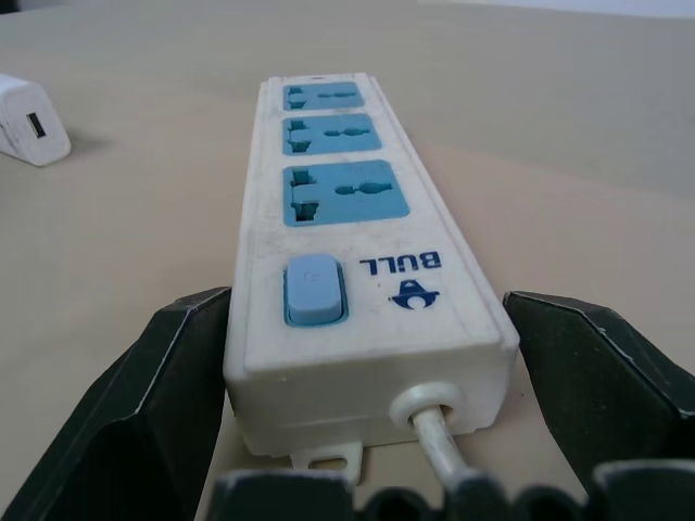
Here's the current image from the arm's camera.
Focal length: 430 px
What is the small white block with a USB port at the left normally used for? Charging devices
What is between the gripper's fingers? A white power strip
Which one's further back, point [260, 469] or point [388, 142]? Point [388, 142]
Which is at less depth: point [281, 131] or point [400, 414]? Point [400, 414]
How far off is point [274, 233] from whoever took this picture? 10.8 cm
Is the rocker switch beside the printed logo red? No, the switch is blue.
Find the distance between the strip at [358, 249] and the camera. 10.1 cm
